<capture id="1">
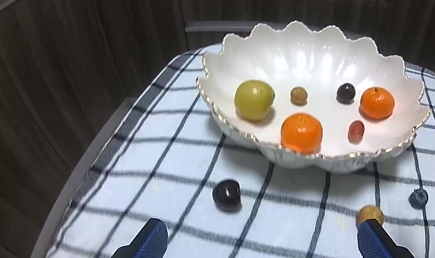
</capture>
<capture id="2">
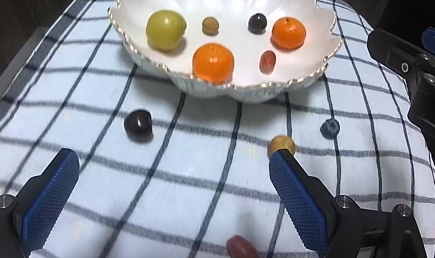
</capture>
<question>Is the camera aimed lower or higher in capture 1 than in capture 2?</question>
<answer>higher</answer>
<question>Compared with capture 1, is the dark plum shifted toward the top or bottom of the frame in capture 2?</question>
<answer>top</answer>
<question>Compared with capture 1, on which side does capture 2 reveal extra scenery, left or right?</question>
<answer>right</answer>
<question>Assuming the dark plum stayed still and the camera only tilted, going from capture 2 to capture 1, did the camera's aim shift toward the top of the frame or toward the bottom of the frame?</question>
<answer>toward the top of the frame</answer>
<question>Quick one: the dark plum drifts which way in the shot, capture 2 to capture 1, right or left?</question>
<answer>right</answer>
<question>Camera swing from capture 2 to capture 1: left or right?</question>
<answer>left</answer>
